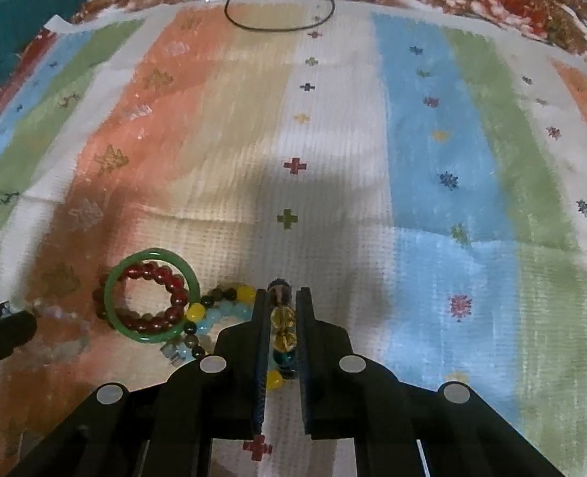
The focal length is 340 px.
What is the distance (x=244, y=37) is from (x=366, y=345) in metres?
0.404

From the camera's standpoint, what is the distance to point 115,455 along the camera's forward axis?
49 mm

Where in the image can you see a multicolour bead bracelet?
(282, 317)

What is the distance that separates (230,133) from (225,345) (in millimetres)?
260

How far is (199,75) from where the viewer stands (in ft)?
1.167

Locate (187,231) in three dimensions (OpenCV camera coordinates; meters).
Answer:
(-0.086, -0.005, 0.262)

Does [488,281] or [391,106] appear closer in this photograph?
[488,281]

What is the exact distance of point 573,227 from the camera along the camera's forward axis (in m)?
0.254

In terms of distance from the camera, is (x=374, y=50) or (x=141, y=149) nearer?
(x=141, y=149)

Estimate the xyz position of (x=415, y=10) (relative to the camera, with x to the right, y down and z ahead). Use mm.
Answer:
(212, -386, 445)

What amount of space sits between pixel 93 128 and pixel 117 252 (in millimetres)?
175

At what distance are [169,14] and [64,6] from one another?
31.7 cm

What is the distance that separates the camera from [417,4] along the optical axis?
0.455m

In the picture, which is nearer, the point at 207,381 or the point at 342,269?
the point at 207,381

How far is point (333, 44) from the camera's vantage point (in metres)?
0.381

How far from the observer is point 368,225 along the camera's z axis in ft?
0.842

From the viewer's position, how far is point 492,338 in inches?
8.40

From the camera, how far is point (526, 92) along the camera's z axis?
352mm
